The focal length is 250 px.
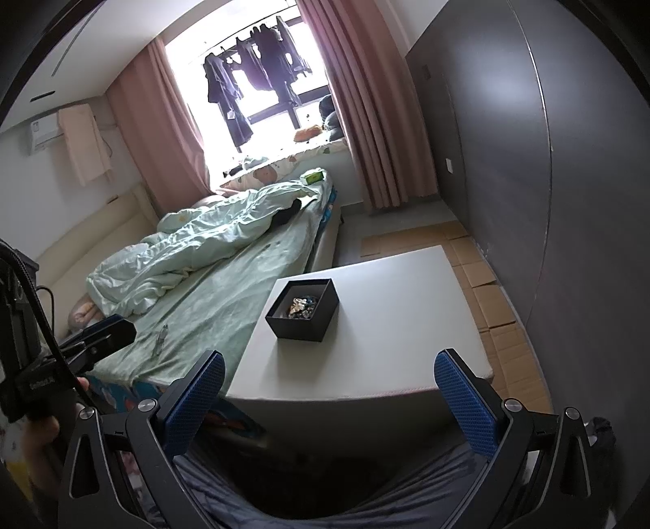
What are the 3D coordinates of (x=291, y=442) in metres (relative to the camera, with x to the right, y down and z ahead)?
(-0.090, 0.398, 0.517)

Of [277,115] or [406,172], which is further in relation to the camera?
[277,115]

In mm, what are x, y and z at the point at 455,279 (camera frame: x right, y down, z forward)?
(249, -1, 448)

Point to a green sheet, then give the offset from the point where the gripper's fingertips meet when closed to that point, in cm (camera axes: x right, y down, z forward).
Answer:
[227,294], offset (-30.9, 0.5, 58.9)

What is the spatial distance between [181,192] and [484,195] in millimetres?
2401

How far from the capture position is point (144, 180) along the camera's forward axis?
1.999 meters

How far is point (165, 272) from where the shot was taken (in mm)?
1000

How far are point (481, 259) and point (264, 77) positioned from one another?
2290 mm

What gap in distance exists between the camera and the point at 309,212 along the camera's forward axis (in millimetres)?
1153

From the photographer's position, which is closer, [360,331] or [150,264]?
[360,331]

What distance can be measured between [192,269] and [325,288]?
0.793 meters

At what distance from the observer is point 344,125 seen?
60.04 inches

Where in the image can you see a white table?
[398, 308]

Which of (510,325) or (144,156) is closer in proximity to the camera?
(510,325)

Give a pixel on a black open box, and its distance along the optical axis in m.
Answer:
(301, 327), 0.441 m

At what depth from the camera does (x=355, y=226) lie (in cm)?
188.4

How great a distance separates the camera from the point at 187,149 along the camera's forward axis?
1698 millimetres

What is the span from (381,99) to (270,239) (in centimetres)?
129.3

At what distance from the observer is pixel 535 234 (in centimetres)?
56.4

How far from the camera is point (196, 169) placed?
179.7cm
